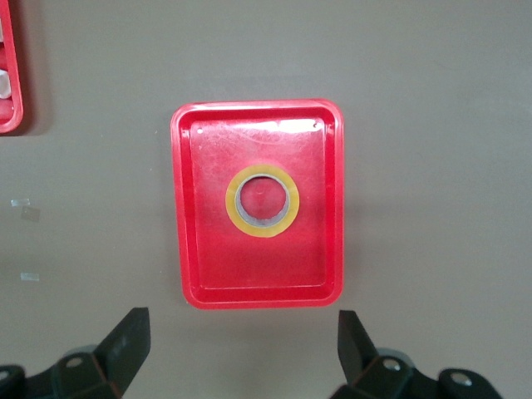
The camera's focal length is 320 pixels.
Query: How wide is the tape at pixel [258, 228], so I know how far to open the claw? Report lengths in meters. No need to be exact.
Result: In reality, the tape at pixel [258, 228] is 0.11 m wide.
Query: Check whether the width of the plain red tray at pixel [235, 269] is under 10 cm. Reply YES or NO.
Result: NO
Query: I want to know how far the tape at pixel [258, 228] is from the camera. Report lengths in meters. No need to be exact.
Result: The camera is separated from the tape at pixel [258, 228] by 0.49 m.
